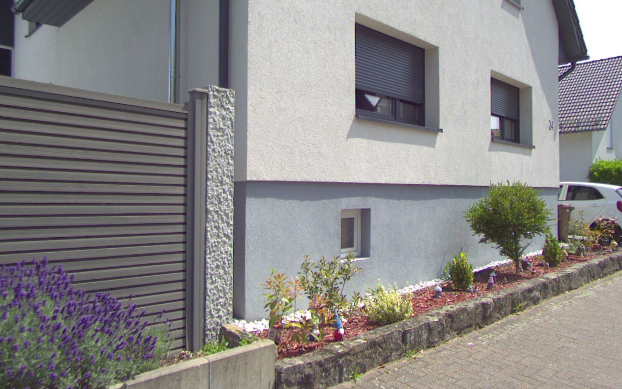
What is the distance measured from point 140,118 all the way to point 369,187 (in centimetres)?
338

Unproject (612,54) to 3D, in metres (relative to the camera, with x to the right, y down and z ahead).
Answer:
(16.73, -7.51, 26.63)

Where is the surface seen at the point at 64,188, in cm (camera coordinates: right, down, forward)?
(-149, -3, 271)

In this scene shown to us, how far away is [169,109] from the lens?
10.6 ft

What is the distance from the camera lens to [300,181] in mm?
4990

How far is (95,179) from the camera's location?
2847 mm

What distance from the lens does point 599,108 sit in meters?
23.4

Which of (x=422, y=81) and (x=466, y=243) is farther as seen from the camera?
(x=466, y=243)

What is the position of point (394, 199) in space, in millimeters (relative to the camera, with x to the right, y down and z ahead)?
(1092, 62, 6219)

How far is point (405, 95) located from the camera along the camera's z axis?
6.80 metres

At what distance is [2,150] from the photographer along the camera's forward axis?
2483 millimetres

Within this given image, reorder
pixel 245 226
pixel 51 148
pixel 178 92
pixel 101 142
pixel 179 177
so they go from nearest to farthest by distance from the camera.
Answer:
pixel 51 148 → pixel 101 142 → pixel 179 177 → pixel 245 226 → pixel 178 92

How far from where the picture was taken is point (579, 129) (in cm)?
2277

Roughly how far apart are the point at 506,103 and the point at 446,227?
11.8 feet

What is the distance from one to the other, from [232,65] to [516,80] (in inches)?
270

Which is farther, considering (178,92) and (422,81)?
(422,81)

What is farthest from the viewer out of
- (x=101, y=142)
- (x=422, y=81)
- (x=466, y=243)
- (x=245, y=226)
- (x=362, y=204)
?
(x=466, y=243)

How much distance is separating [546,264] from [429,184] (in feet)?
8.95

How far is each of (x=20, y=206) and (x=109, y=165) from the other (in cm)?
57

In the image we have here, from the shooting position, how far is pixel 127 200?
3.00m

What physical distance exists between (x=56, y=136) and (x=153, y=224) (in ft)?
2.72

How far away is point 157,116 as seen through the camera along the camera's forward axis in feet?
10.3

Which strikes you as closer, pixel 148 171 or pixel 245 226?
pixel 148 171
